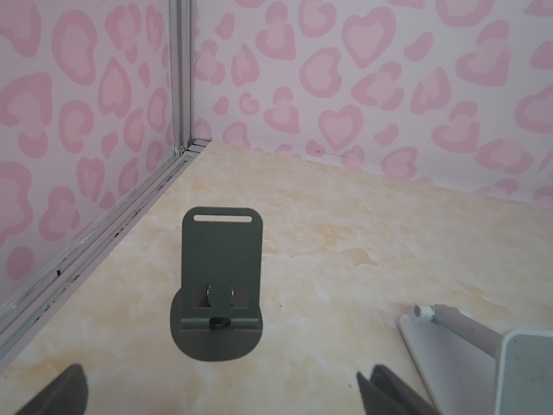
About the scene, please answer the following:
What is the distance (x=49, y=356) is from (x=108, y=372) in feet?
0.164

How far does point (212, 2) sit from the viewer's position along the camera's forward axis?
1.581ft

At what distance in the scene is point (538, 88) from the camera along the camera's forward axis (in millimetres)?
491

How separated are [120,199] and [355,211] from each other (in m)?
0.357

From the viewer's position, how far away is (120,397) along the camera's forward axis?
188 millimetres

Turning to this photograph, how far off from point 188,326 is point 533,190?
1.929 ft

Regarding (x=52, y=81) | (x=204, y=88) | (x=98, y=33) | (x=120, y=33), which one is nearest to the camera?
(x=52, y=81)

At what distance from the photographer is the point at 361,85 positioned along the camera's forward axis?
515 mm

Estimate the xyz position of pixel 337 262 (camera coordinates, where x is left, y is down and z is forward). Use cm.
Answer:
(-6.4, 5.8, 34.6)

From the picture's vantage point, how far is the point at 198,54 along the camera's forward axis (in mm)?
523

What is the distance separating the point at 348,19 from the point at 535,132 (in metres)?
0.320

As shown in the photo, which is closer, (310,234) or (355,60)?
(310,234)

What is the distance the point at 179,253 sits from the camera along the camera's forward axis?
30.8 centimetres

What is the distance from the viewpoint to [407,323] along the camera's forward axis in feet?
0.937

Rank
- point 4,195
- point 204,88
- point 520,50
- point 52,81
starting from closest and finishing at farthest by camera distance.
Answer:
point 4,195
point 52,81
point 520,50
point 204,88

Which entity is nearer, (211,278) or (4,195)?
(211,278)

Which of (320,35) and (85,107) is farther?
(320,35)

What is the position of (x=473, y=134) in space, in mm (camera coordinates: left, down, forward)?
(-301, -106, 529)

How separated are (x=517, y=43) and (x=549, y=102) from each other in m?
0.096

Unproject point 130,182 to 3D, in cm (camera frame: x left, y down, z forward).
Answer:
(24.5, -3.9, 45.3)

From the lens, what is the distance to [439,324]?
29.1 cm

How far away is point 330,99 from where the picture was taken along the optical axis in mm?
531

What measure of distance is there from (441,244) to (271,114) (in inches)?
13.05
